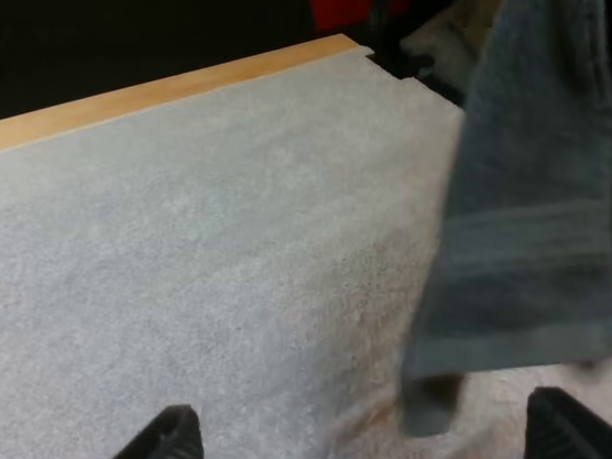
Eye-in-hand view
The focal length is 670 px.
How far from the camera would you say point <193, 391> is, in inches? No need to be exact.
about 15 inches
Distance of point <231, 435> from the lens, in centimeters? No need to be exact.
about 36 centimeters
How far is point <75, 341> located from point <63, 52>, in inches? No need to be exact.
about 16 inches
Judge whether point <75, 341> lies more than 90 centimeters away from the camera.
nope
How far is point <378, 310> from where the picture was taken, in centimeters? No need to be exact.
about 44 centimeters
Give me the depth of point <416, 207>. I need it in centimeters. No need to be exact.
about 52 centimeters
